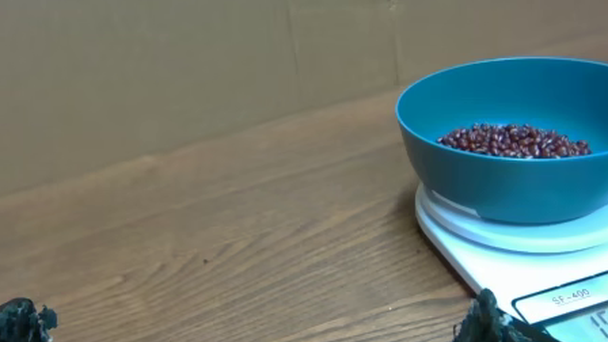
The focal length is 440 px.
Are my fingertips within 45 cm of the scale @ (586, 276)? Reply YES or NO.

YES

In the gripper's frame of reference, is the display @ (599, 327) up or down from the jaws' axis, and how much? Reply in plain English.

Offset is 11.3 cm down.

How far away is the bowl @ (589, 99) from the hand's fingertips? Reply in plain English.

The fingertips are 36.0 cm from the bowl.

What's the approach-axis offset to the display @ (599, 327) from the fingertips? Reply in plain English.

About 10.7 cm, forward only.

How far does the display @ (599, 327) sit to either side of the jaws? Reply in plain English.

18.8 cm right.

